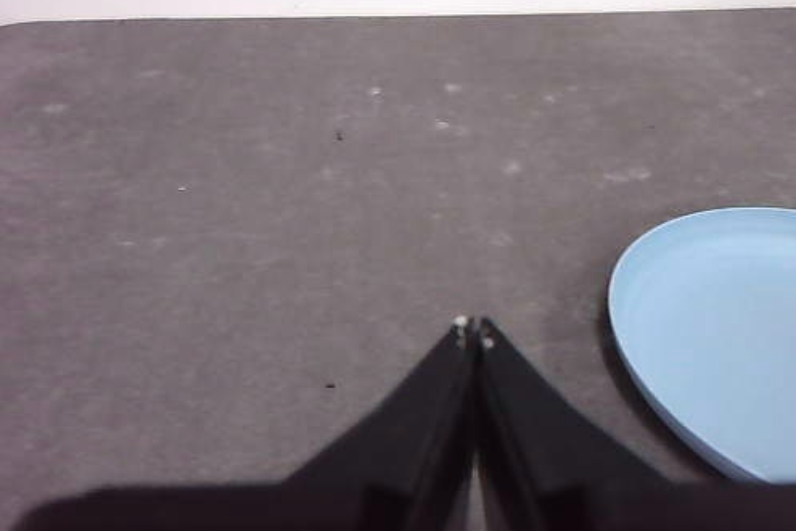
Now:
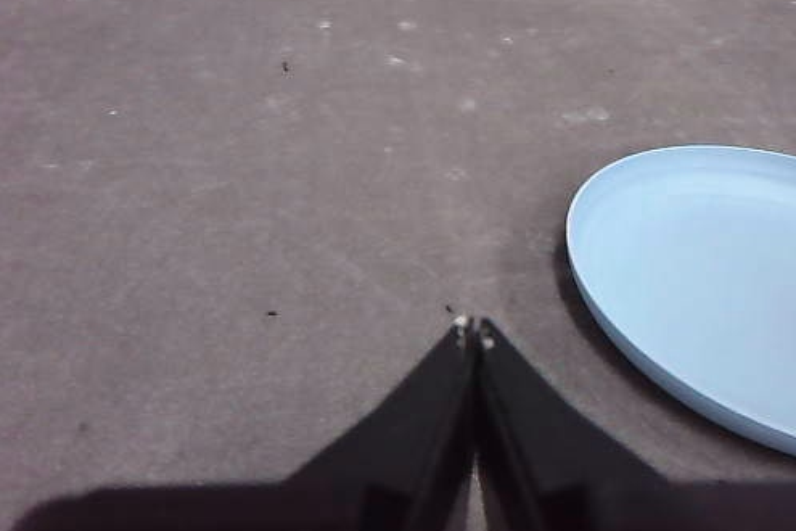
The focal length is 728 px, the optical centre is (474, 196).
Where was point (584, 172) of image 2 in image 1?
[626, 236]
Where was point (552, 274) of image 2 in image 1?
[596, 341]
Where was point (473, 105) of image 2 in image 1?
[517, 168]
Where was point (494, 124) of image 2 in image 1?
[538, 187]
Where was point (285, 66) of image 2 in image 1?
[338, 135]
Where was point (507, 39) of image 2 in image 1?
[549, 98]
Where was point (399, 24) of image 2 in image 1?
[445, 88]
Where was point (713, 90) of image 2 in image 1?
[755, 144]
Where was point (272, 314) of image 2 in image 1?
[331, 387]
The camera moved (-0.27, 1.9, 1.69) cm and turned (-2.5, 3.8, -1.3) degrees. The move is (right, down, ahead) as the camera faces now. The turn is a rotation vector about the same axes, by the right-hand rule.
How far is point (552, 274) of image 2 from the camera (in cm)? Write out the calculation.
In image 1: (596, 341)
Lens distortion: small
Without the rotation = (596, 341) rotated by (2.5, -3.8, 1.3) degrees = (543, 309)
Shift in y = 309 - 274 = 35 px
Pixels from centre = 309 - 196 = 113 px
Depth = (focal length · move down - pixels from centre · move ahead) / shift = (728 · 1.9 - 113 · 1.69) / 35 = (1383.2 - 190.97) / 35 = 1192.23 / 35 = 34.1 cm
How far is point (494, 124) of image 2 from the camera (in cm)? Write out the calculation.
In image 1: (538, 187)
Lens distortion: small
Without the rotation = (538, 187) rotated by (2.5, -3.8, 1.3) degrees = (490, 156)
Shift in y = 156 - 124 = 32 px
Pixels from centre = 156 - 196 = -40 px
Depth = (focal length · move down - pixels from centre · move ahead) / shift = (728 · 1.9 - (-40) · 1.69) / 32 = (1383.2 - (-67.6)) / 32 = 1450.8 / 32 = 45.3 cm
